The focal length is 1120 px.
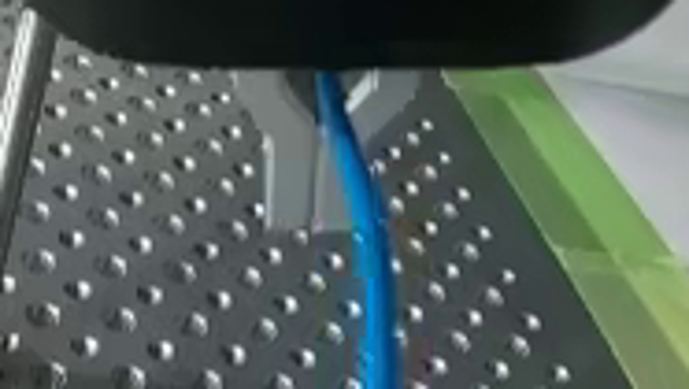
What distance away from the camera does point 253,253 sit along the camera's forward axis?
33.0 cm

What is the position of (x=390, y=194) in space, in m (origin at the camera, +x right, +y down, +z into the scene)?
(0.015, 0.000, 0.379)

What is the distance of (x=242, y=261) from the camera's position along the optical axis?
0.325m

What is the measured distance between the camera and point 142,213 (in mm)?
326

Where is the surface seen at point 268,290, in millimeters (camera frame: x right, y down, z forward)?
(-22, 27, 319)

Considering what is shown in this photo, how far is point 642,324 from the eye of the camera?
1.214ft

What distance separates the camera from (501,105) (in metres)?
0.454

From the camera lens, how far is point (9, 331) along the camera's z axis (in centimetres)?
27.3

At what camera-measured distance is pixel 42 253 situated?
0.983 feet

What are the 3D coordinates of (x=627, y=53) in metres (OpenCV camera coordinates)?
(0.131, -0.066, 0.541)

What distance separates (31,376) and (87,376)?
1.4 cm

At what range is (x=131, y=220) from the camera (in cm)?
32.2

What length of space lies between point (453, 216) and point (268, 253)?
79 mm

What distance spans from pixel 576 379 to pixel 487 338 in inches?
1.08

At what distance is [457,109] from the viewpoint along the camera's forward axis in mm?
440
